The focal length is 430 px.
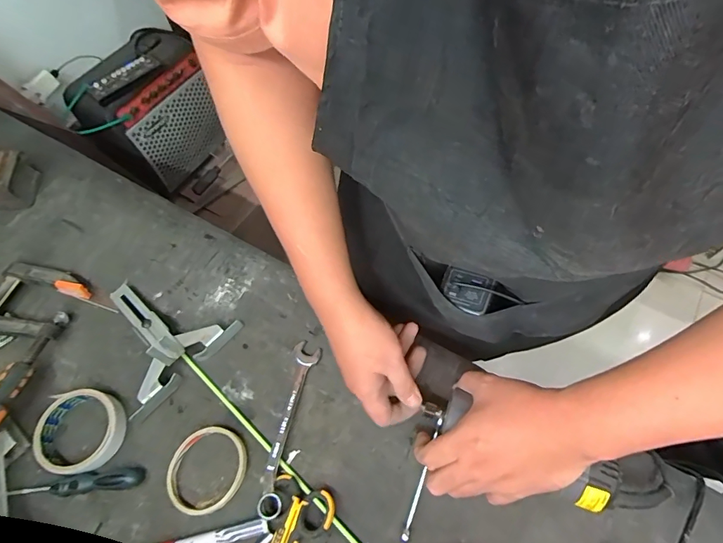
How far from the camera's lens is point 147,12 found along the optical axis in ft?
3.497

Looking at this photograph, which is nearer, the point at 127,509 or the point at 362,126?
the point at 362,126

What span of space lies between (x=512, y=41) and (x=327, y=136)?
120 millimetres

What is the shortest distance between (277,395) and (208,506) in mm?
133

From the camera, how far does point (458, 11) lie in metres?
0.173

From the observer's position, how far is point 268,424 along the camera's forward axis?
1.630 ft

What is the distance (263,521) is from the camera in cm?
44.2

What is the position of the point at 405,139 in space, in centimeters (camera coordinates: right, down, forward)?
(2.3, -6.9, 22.4)

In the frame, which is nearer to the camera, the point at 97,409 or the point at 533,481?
the point at 533,481

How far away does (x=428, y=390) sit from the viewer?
1.657ft

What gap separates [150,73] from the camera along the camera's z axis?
970mm

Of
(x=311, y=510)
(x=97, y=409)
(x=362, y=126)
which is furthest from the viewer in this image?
(x=97, y=409)

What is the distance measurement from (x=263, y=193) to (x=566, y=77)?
0.310m

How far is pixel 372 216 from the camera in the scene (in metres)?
0.529

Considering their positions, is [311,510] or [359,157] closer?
[359,157]

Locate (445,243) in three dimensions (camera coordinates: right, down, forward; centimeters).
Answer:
(5.4, -1.8, 27.7)

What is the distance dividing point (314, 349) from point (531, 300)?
0.262m

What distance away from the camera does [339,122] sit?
223mm

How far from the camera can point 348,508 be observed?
45.6 centimetres

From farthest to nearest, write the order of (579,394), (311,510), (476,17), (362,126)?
1. (311,510)
2. (579,394)
3. (362,126)
4. (476,17)

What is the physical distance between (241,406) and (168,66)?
33.95 inches

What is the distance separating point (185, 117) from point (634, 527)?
3.782 ft

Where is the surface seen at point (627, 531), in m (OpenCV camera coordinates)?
(0.268, 0.262, 0.431)
